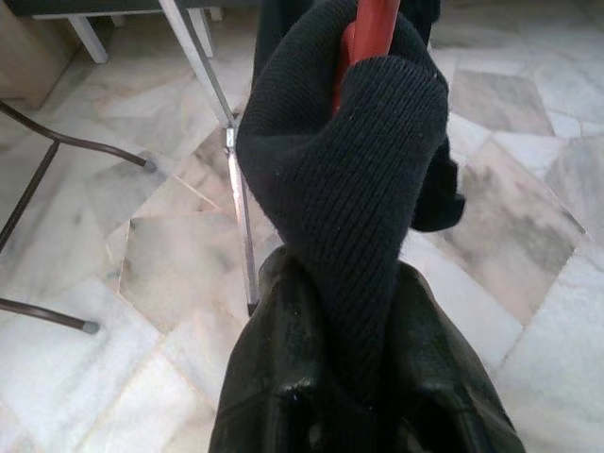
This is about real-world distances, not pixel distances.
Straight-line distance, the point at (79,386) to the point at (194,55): 67 cm.
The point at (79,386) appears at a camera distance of 76 cm.
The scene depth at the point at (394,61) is 6 cm.
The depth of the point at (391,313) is 6 cm.
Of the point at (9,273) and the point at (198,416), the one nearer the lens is the point at (198,416).
